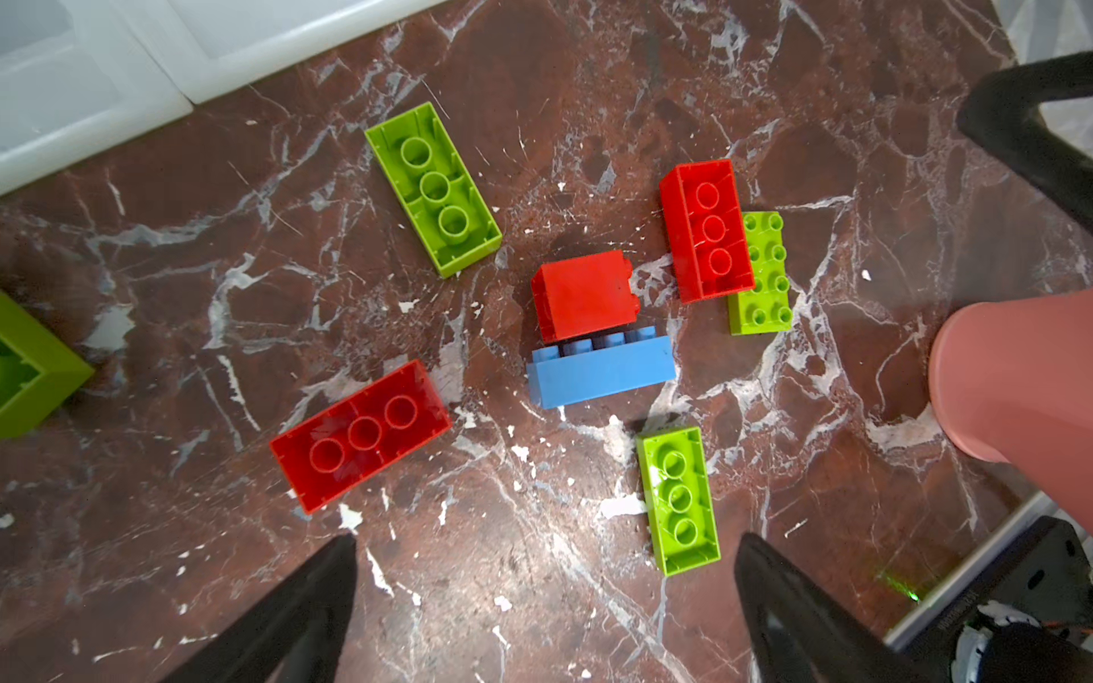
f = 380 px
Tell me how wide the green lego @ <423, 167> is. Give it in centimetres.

approximately 3.3 centimetres

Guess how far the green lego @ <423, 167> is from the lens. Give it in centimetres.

approximately 16.9 centimetres

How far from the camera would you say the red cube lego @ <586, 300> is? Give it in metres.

approximately 0.170 metres

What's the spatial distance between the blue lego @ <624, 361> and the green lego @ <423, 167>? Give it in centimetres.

approximately 12.0 centimetres

